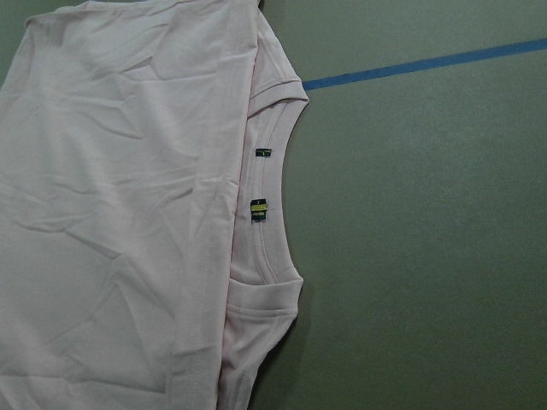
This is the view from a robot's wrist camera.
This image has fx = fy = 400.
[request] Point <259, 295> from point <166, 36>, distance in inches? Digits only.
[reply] 11.8
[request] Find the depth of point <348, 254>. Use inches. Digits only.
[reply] 10.3
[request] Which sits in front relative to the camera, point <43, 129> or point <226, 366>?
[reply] point <226, 366>
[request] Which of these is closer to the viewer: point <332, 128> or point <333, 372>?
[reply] point <333, 372>
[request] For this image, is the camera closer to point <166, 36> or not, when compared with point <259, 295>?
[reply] no
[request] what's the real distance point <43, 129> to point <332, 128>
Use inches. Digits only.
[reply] 11.6
